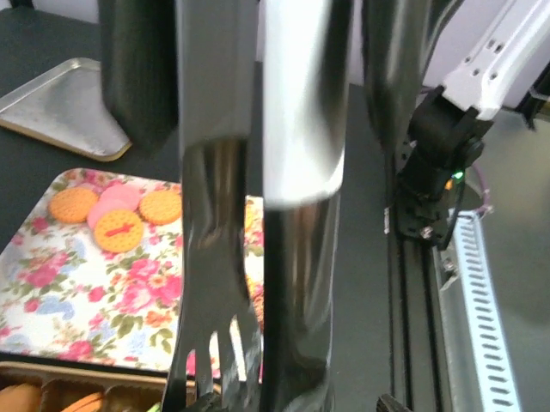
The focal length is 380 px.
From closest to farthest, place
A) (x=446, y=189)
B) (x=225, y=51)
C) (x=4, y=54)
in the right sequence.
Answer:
(x=225, y=51)
(x=446, y=189)
(x=4, y=54)

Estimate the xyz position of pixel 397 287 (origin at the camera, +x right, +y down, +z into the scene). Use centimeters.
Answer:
(14.0, 9.4, 41.7)

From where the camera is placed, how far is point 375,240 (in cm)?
45.8

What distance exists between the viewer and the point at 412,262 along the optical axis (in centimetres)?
44.2

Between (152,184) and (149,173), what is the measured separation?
0.030 meters

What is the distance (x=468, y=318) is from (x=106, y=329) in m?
0.371

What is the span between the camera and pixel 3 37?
0.643 m

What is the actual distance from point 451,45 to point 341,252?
19.11 inches

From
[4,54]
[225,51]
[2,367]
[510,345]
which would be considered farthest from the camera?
[4,54]

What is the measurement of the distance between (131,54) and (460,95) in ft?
1.365

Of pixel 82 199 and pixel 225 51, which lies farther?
pixel 82 199

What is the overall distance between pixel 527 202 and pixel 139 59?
626 mm

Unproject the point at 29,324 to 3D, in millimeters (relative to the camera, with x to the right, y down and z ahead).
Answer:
(-217, 105, 341)

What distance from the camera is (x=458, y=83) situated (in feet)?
1.301

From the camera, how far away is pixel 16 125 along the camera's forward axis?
0.492 metres

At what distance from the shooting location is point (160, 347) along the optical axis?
0.341 meters

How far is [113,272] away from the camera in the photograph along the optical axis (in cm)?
38.3

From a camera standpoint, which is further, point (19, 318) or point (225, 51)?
point (19, 318)

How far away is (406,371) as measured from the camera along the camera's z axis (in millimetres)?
357

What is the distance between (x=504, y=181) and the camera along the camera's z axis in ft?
1.856

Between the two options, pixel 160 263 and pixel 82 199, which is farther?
pixel 82 199

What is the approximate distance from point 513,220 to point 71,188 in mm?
577

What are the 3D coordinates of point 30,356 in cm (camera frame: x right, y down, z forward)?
(-20.6, 12.7, 32.5)
